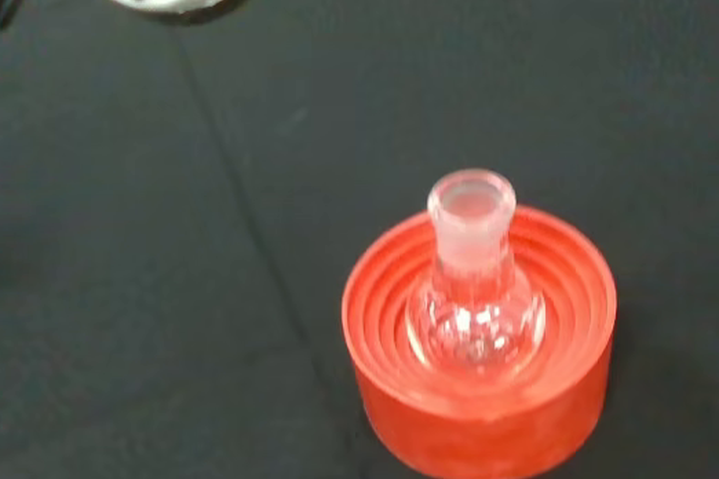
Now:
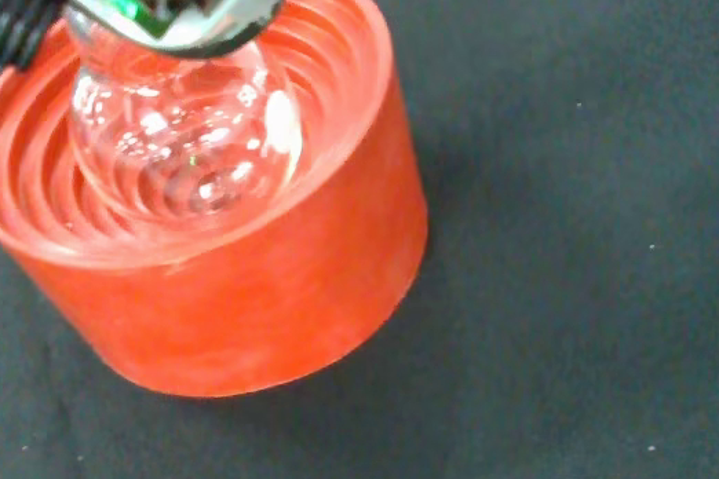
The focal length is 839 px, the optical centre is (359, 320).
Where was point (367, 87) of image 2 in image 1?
[596, 312]
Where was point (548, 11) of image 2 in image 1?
[688, 229]
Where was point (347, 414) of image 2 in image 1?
out of view
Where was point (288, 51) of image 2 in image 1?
[533, 268]
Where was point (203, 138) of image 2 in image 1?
[489, 329]
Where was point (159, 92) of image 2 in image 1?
[469, 303]
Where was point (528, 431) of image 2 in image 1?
out of view
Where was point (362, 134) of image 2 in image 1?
[600, 350]
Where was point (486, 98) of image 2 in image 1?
[644, 291]
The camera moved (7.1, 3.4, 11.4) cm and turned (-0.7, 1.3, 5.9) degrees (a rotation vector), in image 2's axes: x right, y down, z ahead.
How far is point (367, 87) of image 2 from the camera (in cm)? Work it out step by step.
In image 1: (596, 312)
Lens distortion: small
Without the rotation = (596, 312) rotated by (0.7, -1.3, -5.9) degrees = (573, 279)
Disparity in x = 573 - 367 = 206 px
Pixels from centre = 573 - 359 = 214 px
Depth = (focal length * move right - pixels from centre * move ahead) / disparity = (839 * 7.1 - 214 * 11.4) / 206 = (5956.9 - 2439.6) / 206 = 3517.3 / 206 = 17.1 cm
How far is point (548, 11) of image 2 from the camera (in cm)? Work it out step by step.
In image 1: (688, 229)
Lens distortion: small
Without the rotation = (688, 229) rotated by (0.7, -1.3, -5.9) degrees = (655, 187)
Disparity in y = 187 - 11 = 176 px
Pixels from centre = 187 - 320 = -133 px
Depth = (focal length * move down - pixels from centre * move ahead) / disparity = (839 * 3.4 - (-133) * 11.4) / 176 = (2852.6 - (-1516.2)) / 176 = 4368.8 / 176 = 24.8 cm
